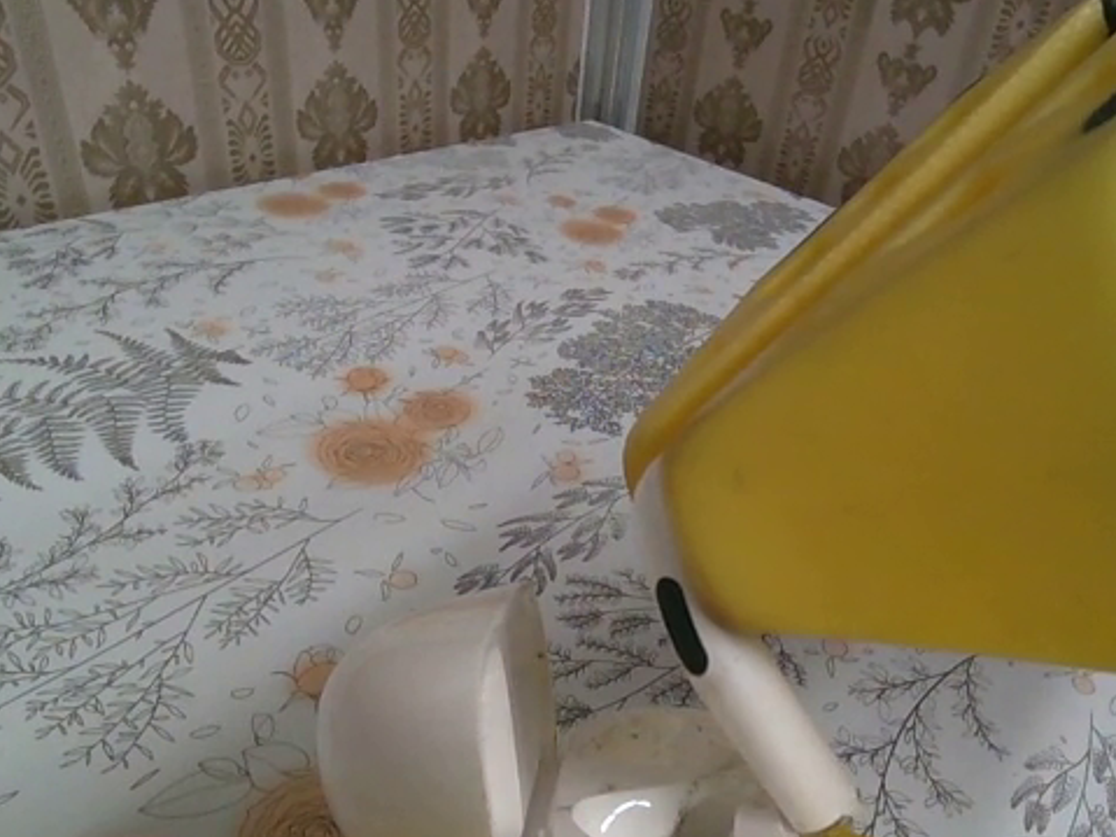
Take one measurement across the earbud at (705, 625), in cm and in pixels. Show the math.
True size ≈ 2.8 cm
Edges: (638, 517), (830, 826)
Size in pixels = √((830 − 638)² + (826 − 517)²) = 364 px
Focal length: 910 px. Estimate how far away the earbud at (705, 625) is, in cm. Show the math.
Distance from the camera = focal length × true size ÷ size in pixels = 910 × 2.8 ÷ 364 = 7.0 cm
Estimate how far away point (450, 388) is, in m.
0.406
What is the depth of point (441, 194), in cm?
59.4
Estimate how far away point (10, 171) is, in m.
0.463
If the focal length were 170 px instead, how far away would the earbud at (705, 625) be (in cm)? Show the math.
Distance from the camera = focal length × true size ÷ size in pixels = 170 × 2.8 ÷ 364 = 1.3 cm
